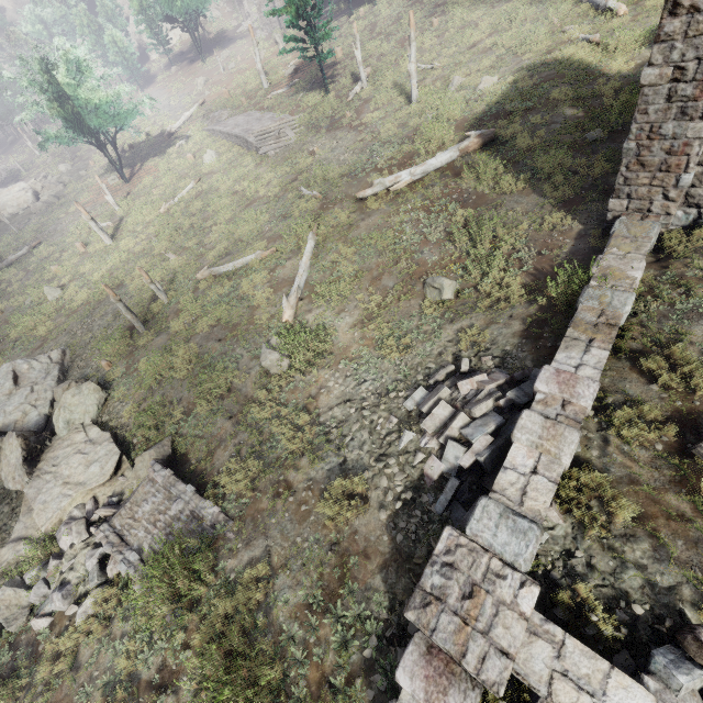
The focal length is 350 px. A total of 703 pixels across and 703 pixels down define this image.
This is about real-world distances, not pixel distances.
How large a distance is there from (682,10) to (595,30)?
14.4m

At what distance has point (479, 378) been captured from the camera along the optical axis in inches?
288

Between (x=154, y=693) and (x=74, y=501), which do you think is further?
(x=74, y=501)

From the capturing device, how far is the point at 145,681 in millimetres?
6320

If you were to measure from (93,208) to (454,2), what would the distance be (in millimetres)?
32593

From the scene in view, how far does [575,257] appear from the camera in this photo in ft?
30.2

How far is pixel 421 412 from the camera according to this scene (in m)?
7.69

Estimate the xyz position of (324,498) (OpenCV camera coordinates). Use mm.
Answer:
(-556, 3031, 7266)

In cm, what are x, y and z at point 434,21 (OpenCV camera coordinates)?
(575, -2289, 2438)

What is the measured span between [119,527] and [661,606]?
1040 centimetres

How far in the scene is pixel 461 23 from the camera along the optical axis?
2289 cm

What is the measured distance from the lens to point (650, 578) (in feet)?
14.9

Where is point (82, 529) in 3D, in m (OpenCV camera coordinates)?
(-6.83, 4.54, 8.94)

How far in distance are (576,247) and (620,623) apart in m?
8.40

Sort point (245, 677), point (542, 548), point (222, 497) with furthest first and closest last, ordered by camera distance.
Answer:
point (222, 497) > point (245, 677) > point (542, 548)

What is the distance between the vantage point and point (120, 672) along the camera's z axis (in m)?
6.55

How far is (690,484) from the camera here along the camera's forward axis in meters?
5.09

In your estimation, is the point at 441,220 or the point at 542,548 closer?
the point at 542,548

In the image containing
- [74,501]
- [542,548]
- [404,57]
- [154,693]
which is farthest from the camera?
[404,57]

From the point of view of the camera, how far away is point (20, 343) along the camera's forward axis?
19.3 metres

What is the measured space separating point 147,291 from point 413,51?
17.9 m

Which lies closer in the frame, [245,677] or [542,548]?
[542,548]

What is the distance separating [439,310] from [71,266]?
25586 millimetres
